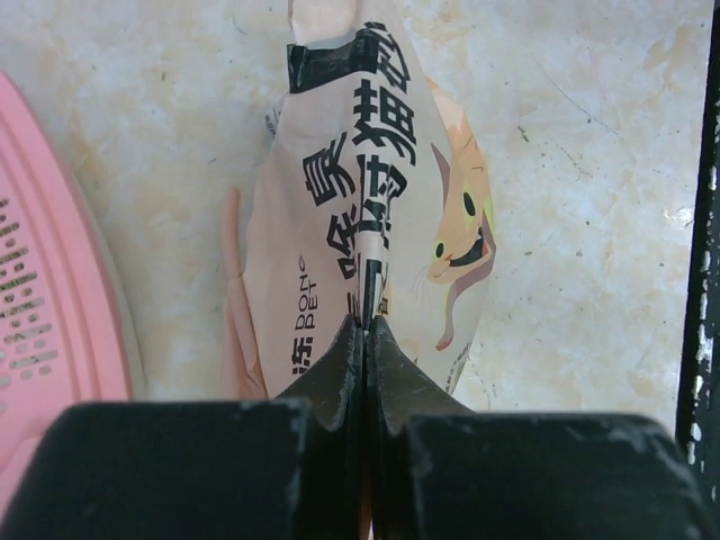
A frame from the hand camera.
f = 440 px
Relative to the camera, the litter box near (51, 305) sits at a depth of 21.0 cm.
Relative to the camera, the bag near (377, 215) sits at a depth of 13.5 cm.
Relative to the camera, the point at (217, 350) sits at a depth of 30.2 cm.
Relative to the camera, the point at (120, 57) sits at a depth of 31.6 cm.
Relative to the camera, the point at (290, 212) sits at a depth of 17.0 cm.
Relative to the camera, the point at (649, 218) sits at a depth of 32.6 cm.
